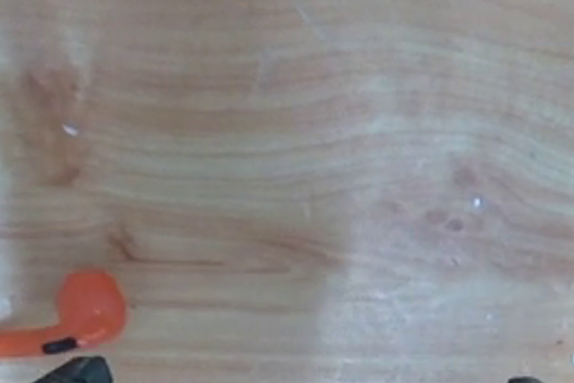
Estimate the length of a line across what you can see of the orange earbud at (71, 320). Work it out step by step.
Actual span ≈ 2.7 cm
Endpoints: (21, 355), (120, 286)
Apparent span = sqrt((120 - 21)^2 + (355 - 286)^2) = 121 px
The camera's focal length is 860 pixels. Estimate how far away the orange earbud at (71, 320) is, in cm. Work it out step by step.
Depth = focal length * actual span / apparent span = 860 * 2.7 / 121 = 19.2 cm
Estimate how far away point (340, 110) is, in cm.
18.8
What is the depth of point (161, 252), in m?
0.189
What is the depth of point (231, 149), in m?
0.186
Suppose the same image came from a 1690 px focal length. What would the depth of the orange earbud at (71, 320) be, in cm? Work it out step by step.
Depth = focal length * actual span / apparent span = 1690 * 2.7 / 121 = 37.7 cm
